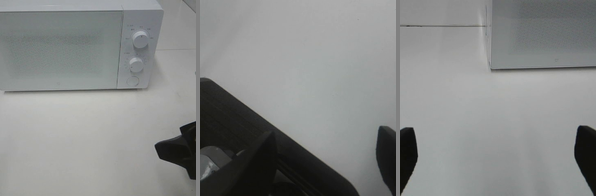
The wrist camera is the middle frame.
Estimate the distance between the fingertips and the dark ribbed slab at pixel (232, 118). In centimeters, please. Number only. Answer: 24.1
